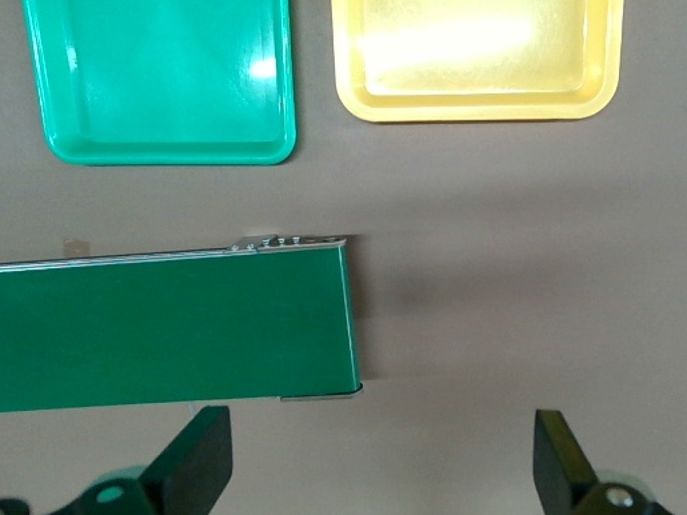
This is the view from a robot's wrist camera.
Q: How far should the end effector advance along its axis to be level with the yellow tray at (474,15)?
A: About 36.0 centimetres
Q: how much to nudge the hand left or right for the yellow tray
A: Right by 6.4 centimetres
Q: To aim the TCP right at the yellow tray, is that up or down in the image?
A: Up
